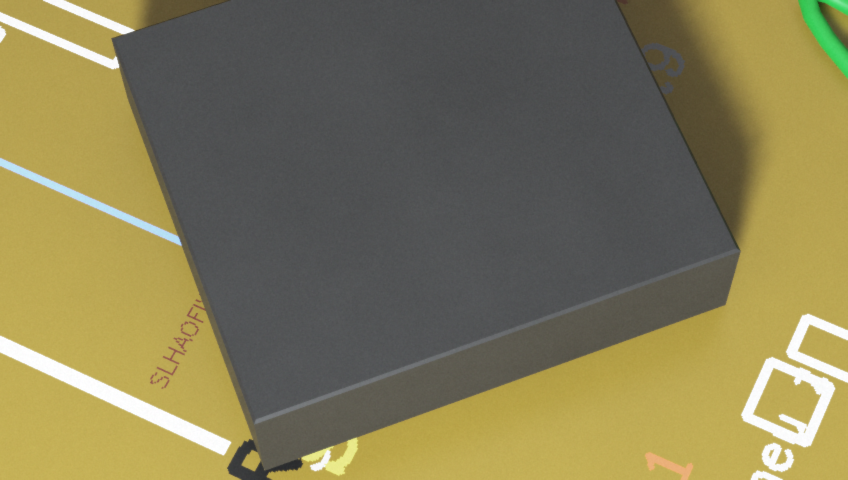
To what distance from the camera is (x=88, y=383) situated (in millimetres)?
557

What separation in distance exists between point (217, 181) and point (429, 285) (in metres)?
0.06

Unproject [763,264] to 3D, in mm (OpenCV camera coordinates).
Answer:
(90, 6, 570)

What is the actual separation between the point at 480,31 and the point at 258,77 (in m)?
0.06

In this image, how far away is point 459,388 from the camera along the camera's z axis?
54.5 centimetres

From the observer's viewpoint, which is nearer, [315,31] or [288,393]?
[288,393]

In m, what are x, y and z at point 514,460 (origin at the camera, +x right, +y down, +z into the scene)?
(0.023, 0.056, 0.547)

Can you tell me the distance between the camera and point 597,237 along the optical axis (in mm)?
536

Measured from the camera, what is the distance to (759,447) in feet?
1.80

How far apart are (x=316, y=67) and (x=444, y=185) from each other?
48 mm

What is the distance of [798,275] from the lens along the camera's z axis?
56.8 cm

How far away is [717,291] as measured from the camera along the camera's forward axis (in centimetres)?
55.3

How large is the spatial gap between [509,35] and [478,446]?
107 mm

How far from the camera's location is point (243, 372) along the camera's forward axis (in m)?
0.52

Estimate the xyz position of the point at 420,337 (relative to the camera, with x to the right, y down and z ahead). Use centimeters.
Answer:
(-0.1, 2.4, 52.5)

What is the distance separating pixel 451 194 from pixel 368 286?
33 mm

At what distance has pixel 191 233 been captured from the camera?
53.8 cm

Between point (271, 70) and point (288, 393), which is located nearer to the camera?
point (288, 393)

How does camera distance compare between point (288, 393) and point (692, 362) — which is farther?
point (692, 362)

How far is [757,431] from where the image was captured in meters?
0.55

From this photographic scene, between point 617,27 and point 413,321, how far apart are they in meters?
0.10
